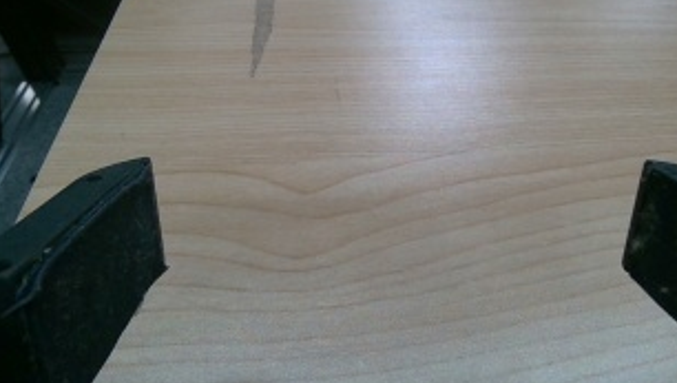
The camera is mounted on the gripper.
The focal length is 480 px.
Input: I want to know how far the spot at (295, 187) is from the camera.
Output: 18 cm
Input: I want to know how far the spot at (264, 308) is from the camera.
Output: 15 cm
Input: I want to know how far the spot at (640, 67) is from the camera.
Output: 22 cm
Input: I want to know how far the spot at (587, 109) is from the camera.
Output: 20 cm
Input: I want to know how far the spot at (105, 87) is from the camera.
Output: 22 cm
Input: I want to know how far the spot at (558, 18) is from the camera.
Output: 25 cm
